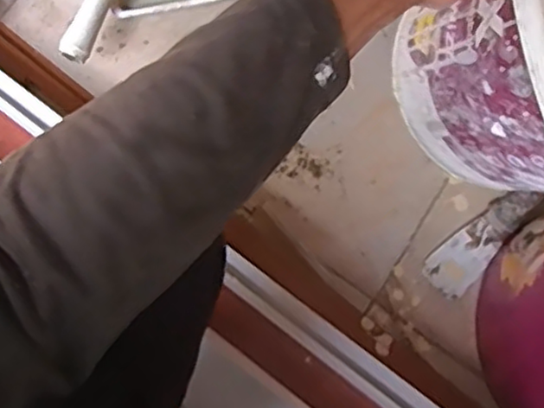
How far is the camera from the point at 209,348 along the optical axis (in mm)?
615

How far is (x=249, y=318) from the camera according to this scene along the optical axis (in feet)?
1.947

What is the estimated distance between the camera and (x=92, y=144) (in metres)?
0.266

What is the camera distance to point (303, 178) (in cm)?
68.0

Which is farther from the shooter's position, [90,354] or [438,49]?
[438,49]

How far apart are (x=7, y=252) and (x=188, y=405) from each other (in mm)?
389

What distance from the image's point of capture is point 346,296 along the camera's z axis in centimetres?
67.0

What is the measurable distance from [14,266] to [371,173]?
1.539ft

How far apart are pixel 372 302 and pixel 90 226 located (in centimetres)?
44.7

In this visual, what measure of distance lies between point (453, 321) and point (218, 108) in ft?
1.548

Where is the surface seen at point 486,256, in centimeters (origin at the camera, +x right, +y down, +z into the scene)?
(21.4, 4.8, 67.4)

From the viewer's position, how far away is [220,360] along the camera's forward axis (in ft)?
2.025

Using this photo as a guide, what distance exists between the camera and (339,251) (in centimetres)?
67.7

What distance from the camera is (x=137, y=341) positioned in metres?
0.409

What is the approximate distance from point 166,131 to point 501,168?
0.230 m

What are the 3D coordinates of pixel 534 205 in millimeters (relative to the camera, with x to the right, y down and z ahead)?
(261, -2, 665)

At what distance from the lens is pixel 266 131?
28.8cm

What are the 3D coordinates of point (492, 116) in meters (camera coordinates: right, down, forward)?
(0.123, -0.050, 0.363)

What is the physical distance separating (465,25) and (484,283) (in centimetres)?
36.2
